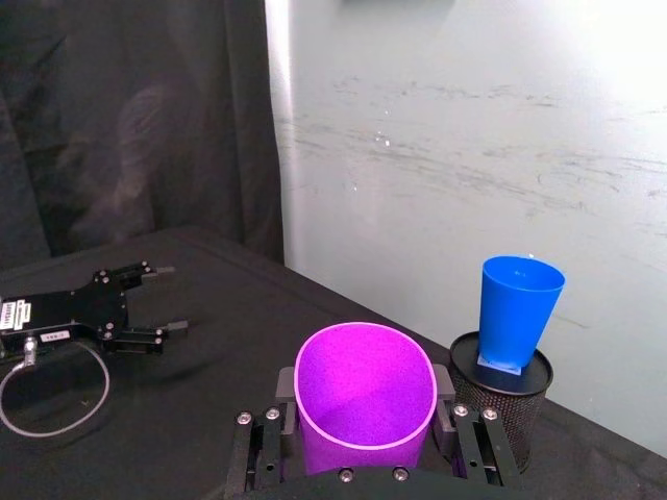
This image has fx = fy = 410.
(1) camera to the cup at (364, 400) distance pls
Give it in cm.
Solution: 17.5
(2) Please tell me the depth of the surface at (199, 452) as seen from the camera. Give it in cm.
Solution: 37.5
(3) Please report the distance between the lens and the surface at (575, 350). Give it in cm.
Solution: 66.9
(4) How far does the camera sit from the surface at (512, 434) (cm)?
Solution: 33.4
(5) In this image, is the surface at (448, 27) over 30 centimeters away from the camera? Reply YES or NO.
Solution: YES
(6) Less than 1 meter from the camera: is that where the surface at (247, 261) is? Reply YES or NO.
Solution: YES
